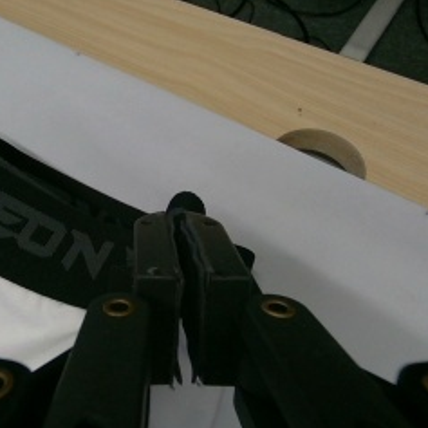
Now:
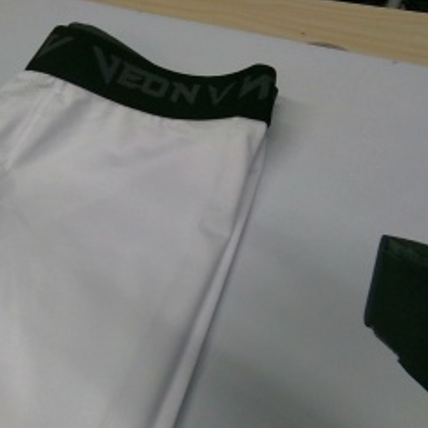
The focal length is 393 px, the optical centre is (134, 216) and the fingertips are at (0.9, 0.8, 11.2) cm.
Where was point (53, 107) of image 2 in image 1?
out of view
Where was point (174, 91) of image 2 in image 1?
[70, 247]
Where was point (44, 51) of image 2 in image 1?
out of view
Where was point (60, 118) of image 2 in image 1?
out of view
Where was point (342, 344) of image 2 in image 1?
out of view
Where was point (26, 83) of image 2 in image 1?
out of view
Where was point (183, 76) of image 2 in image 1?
[90, 223]
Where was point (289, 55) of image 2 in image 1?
[278, 167]
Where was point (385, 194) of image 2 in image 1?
out of view
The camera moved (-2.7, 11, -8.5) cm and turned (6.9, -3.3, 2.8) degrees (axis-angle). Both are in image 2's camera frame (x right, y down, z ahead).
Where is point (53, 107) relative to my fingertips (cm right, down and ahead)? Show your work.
Same point in image 1: out of view, so can't triangulate
Depth ≈ 23.0 cm
Right of the camera = (x - centre x) * depth / focal length = (53 - 134) * 23.0 / 393 = -4.7 cm
Down from the camera = (y - centre y) * depth / focal length = (107 - 216) * 23.0 / 393 = -6.4 cm
From the fingertips = (right, down, depth) - fingertips = (-4.7, -6.4, 23.0) - (0.9, 0.8, 11.2) = (-5.6, -7.2, 11.8) cm
Between the fingers? no
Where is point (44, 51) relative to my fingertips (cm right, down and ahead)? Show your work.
Same point in image 1: out of view, so can't triangulate
Depth ≈ 23.8 cm
Right of the camera = (x - centre x) * depth / focal length = (44 - 134) * 23.8 / 393 = -5.5 cm
Down from the camera = (y - centre y) * depth / focal length = (51 - 216) * 23.8 / 393 = -10.0 cm
From the fingertips = (right, down, depth) - fingertips = (-5.5, -10.0, 23.8) - (0.9, 0.8, 11.2) = (-6.4, -10.8, 12.6) cm
Between the fingers? no
